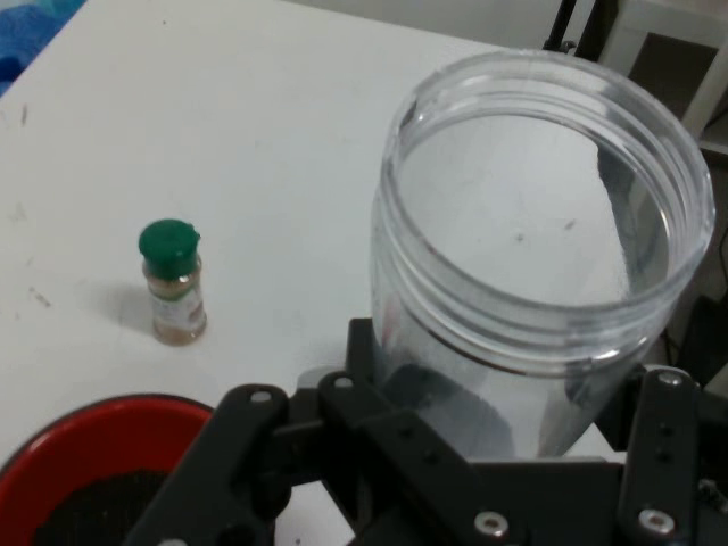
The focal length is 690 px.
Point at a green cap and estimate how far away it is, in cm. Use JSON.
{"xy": [167, 241], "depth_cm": 44.3}
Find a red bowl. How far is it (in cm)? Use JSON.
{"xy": [115, 437], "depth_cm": 42.1}
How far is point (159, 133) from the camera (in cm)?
65.6
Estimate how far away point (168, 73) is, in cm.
71.5
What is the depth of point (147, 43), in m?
0.743
